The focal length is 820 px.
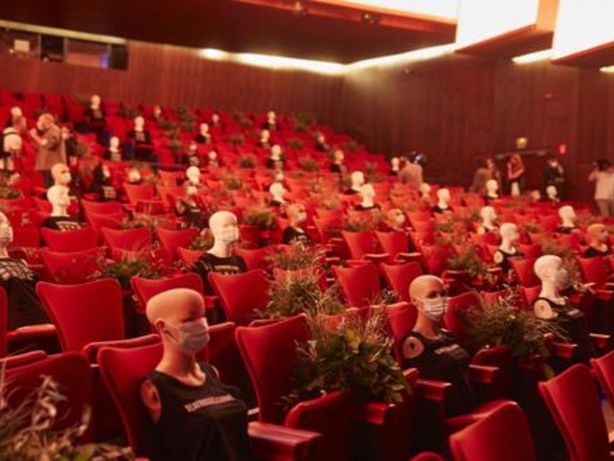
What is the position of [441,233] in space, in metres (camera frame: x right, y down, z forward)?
(1.23, 0.02, 7.58)

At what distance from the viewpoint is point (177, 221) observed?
687 centimetres

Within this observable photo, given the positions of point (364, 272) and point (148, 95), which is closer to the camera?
point (364, 272)

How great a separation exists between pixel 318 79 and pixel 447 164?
3884 millimetres

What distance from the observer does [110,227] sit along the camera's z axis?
633cm

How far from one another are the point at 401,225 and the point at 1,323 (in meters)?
5.61

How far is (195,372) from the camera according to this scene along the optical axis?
2405 mm

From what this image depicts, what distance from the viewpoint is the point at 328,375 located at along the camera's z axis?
290 cm

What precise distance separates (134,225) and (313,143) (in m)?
9.43

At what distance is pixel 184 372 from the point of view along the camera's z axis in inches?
93.2

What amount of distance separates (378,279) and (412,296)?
1.52 meters

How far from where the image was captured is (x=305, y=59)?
1772 centimetres

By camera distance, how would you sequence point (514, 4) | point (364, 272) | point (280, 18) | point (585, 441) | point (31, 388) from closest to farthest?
point (31, 388), point (585, 441), point (364, 272), point (514, 4), point (280, 18)

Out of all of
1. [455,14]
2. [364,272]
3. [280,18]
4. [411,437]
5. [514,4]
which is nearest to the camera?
[411,437]

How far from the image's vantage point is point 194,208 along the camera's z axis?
7687mm

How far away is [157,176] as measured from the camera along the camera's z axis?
32.0ft

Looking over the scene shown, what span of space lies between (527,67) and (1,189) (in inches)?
414

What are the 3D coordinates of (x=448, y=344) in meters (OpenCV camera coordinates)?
(0.60, 0.48, 3.53)

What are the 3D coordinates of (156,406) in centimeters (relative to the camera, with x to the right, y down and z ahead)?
(-42, 49, 226)

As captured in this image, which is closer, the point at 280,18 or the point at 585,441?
the point at 585,441

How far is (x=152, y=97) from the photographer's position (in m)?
15.9

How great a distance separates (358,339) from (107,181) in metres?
5.89

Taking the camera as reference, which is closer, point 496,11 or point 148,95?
point 496,11
